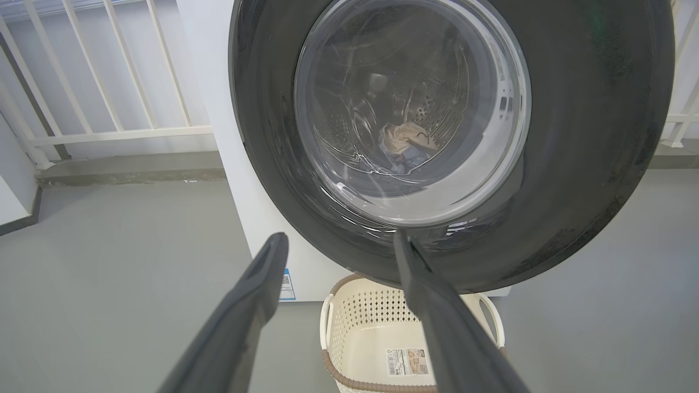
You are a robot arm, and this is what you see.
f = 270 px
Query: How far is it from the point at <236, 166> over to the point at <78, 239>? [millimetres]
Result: Approximately 904 mm
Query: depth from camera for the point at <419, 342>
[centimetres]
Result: Approximately 54.4 cm
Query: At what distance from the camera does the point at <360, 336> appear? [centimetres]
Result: Approximately 56.7 cm
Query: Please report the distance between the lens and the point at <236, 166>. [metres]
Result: Approximately 0.455 m
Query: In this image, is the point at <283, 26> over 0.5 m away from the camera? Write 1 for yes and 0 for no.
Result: 0
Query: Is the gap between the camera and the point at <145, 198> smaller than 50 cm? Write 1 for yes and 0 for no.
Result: 0
